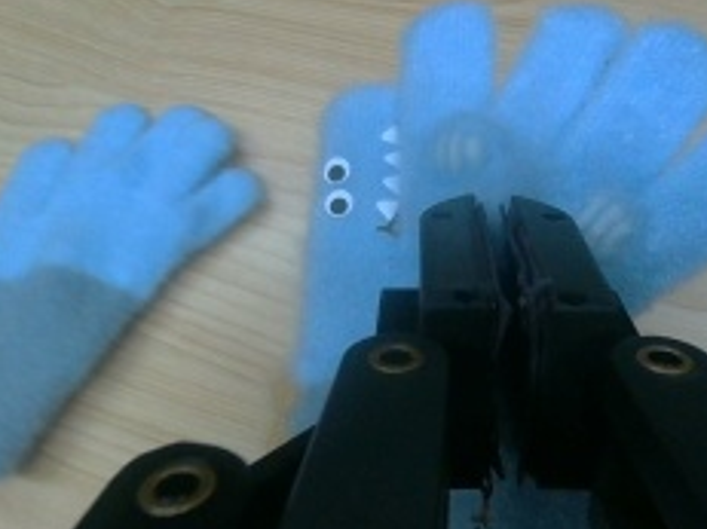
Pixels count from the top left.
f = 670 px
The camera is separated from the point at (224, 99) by 25 centimeters.
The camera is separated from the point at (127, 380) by 21 centimeters.
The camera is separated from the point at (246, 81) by 25 centimeters.
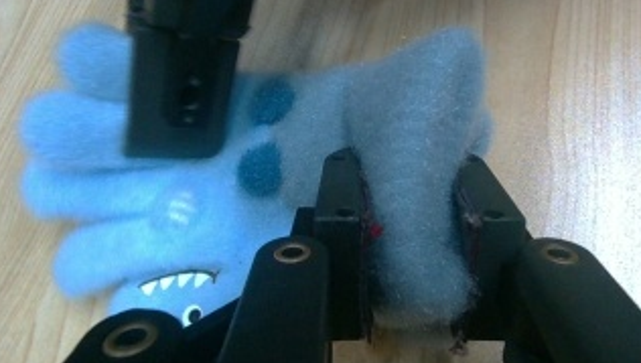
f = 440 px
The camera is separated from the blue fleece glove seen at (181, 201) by 11 centimeters.
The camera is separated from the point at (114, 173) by 11 centimeters.
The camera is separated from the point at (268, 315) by 6 centimeters.
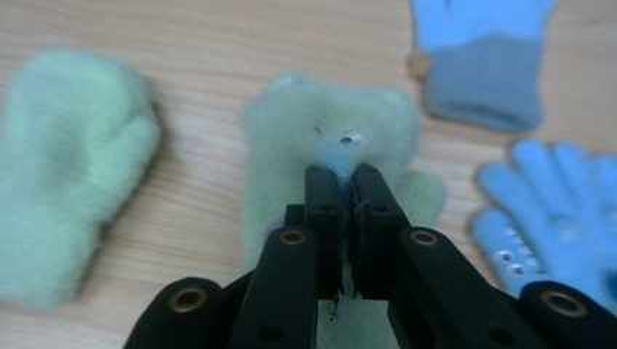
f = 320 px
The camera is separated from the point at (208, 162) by 16 centimeters.
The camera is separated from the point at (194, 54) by 19 centimeters.
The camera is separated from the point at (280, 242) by 7 centimeters.
